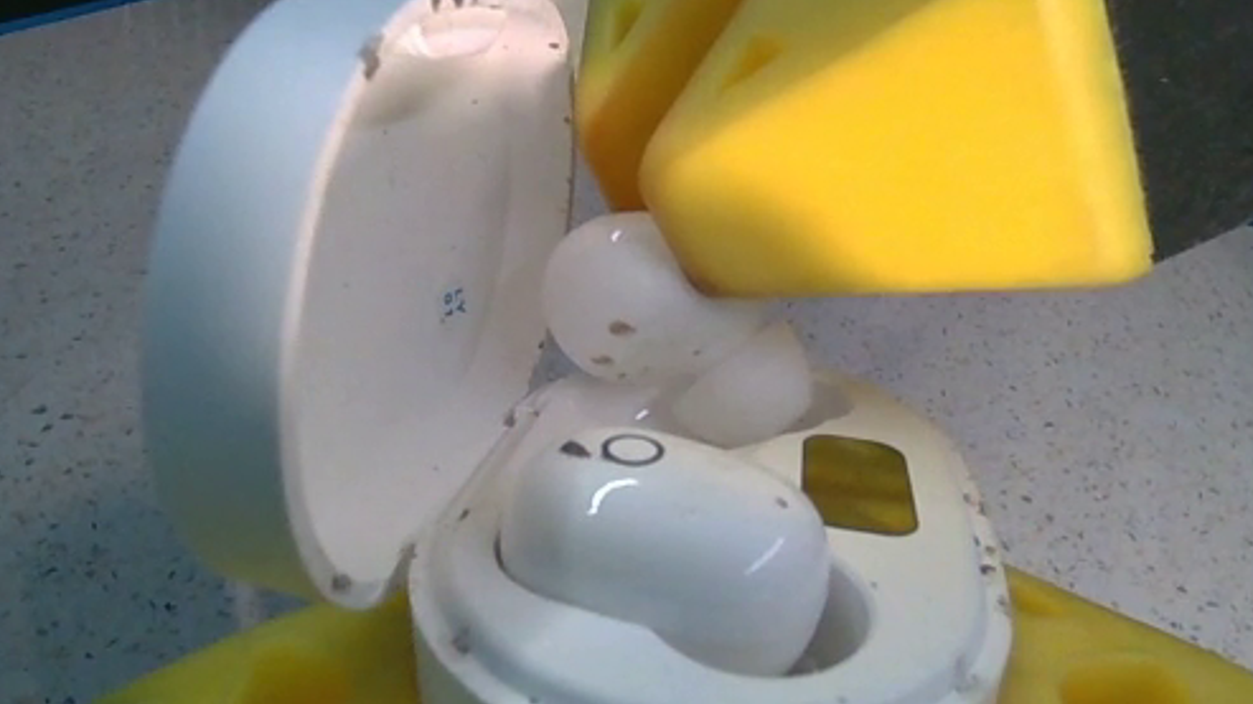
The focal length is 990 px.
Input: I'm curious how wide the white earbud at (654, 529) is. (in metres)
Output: 0.012 metres
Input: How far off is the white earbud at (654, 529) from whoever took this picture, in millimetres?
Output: 57 millimetres
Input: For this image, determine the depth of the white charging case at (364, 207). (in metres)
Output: 0.055 metres
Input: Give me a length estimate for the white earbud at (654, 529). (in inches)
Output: 0.8 inches
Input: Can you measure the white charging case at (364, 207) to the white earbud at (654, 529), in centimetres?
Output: 2.5 centimetres
